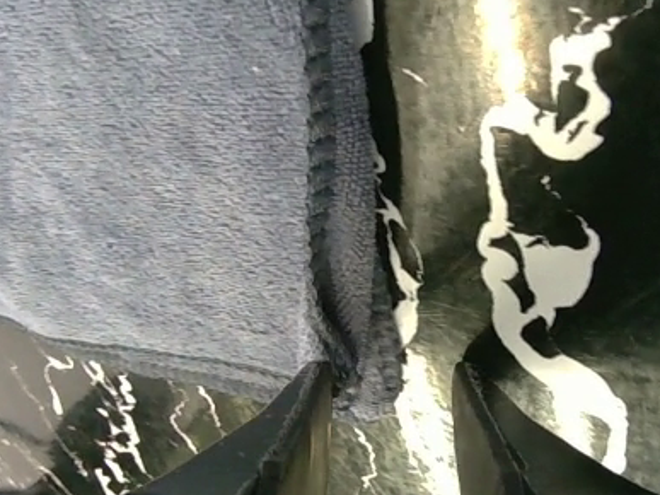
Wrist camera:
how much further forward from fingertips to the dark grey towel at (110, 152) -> 4.8 centimeters forward.
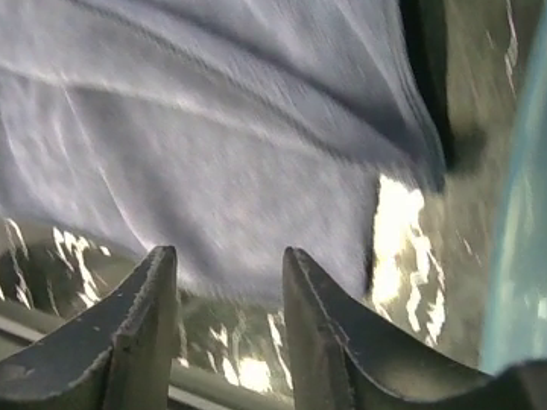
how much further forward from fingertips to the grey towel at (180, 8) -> 17.0 centimeters forward.
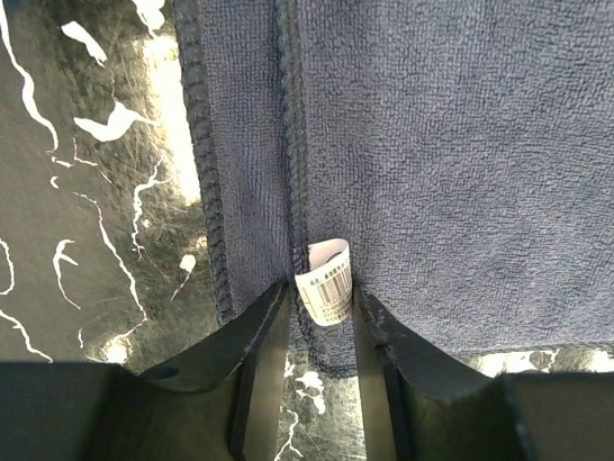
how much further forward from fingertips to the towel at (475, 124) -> 2.0 centimeters forward.
